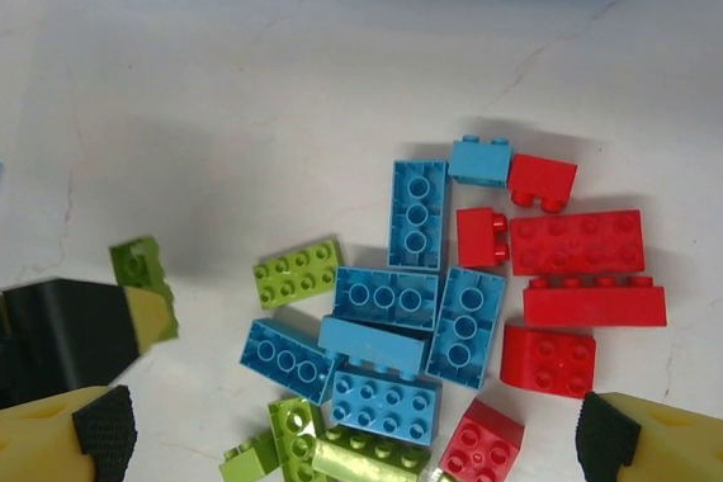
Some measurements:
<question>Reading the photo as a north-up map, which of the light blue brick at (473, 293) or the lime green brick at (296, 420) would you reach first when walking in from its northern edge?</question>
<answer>the light blue brick</answer>
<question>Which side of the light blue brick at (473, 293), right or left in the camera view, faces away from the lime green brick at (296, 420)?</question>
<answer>right</answer>
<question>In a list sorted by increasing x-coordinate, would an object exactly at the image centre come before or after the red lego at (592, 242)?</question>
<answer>before</answer>
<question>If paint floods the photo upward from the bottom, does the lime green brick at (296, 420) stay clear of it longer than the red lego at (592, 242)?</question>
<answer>no</answer>
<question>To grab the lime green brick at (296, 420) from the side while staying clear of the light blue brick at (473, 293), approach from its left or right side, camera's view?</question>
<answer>left</answer>
